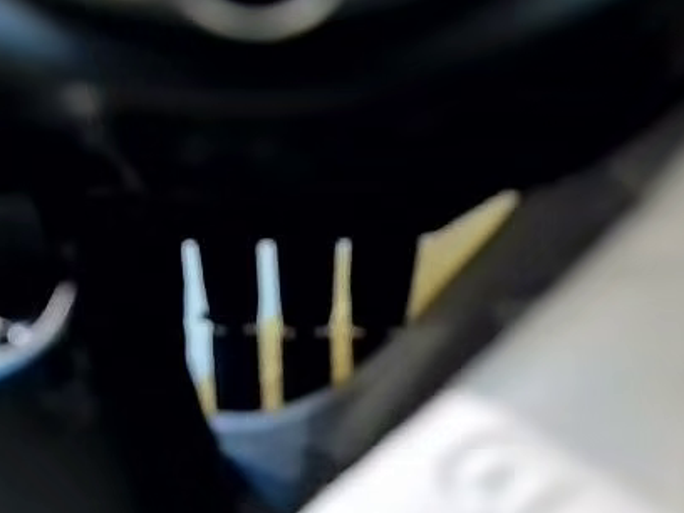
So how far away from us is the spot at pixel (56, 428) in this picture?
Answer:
About 5.3cm
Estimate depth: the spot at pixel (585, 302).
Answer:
About 7.2cm
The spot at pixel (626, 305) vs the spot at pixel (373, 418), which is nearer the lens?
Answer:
The spot at pixel (626, 305)
